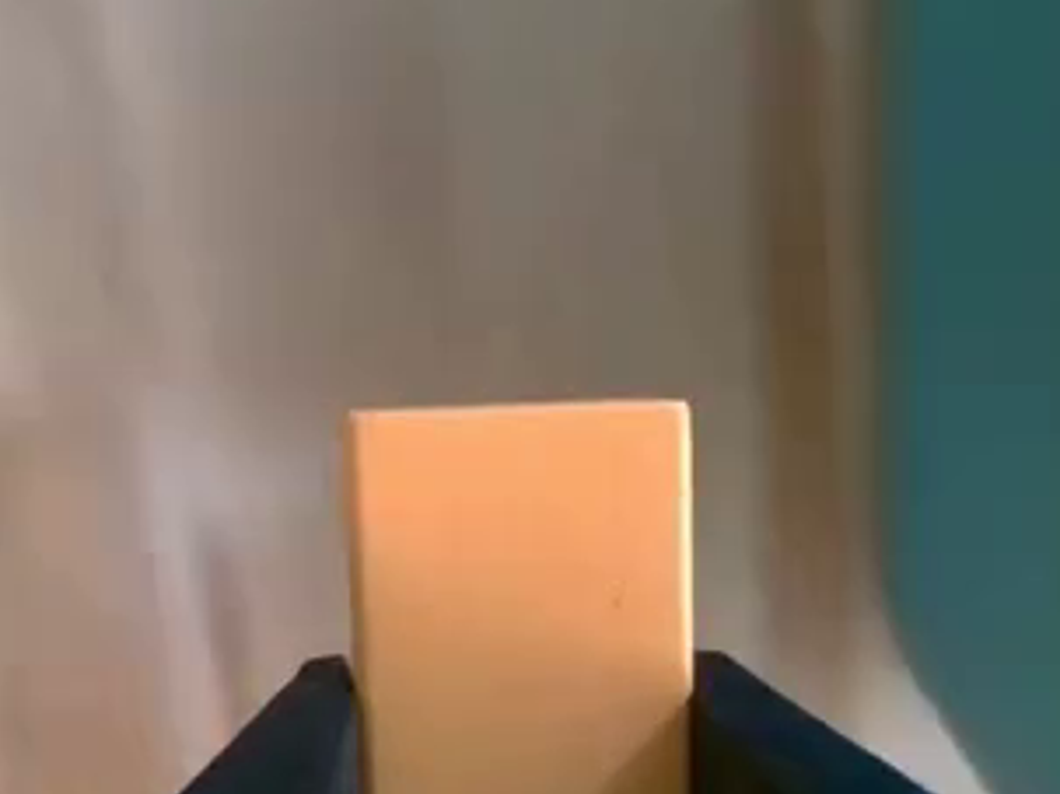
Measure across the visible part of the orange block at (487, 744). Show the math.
Actual span ≈ 2.6 cm
Edge pixels: (365, 746), (683, 742)
Span in the image = √((683 - 365)² + (746 - 742)²) = 318 px
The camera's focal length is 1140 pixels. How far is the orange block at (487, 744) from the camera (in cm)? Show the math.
Depth = focal length · actual span / span in the image = 1140 · 2.6 / 318 = 9.3 cm
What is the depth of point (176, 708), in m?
0.190
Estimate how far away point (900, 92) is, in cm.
16.8
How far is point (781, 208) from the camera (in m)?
0.174
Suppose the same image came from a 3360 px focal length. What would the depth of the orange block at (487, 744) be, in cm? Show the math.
Depth = focal length · actual span / span in the image = 3360 · 2.6 / 318 = 27.5 cm
